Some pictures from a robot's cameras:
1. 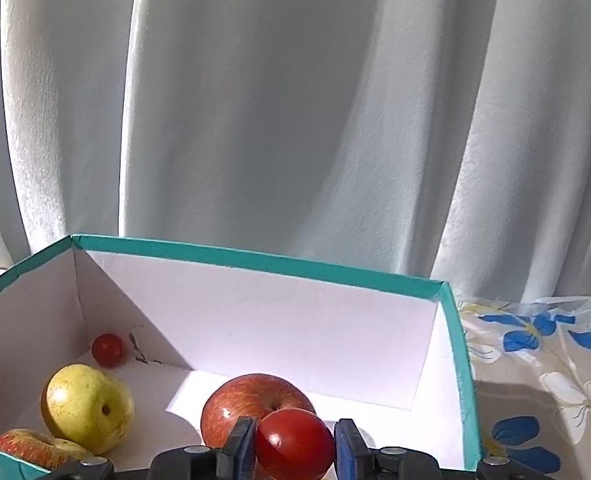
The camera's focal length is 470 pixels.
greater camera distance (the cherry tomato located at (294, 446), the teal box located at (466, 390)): teal box
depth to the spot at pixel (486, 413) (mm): 334
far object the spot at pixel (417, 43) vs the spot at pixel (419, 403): spot at pixel (417, 43)
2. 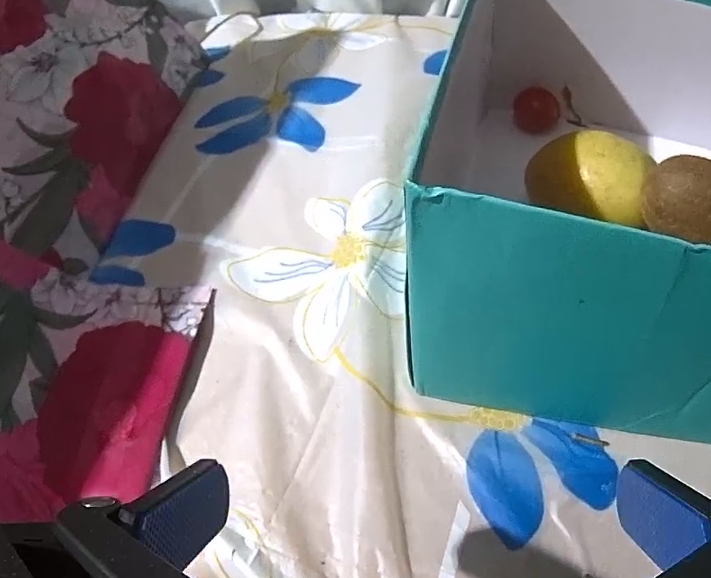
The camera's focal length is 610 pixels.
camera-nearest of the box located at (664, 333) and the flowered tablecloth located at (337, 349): box
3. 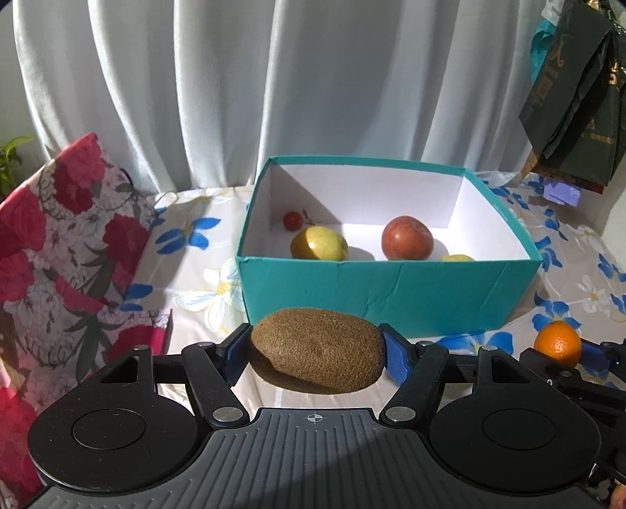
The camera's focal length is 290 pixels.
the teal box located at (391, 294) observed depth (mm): 239
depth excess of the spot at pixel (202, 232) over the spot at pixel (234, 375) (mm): 312
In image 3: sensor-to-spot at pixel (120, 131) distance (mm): 419
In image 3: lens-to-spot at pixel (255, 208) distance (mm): 300
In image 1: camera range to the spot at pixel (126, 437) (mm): 289
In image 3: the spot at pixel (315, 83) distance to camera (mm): 430
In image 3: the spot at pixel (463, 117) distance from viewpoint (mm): 505
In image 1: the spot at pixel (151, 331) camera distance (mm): 362
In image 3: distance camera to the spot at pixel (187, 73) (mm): 357
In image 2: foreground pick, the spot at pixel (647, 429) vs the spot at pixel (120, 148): spot at pixel (647, 429)
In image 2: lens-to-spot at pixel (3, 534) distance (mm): 79
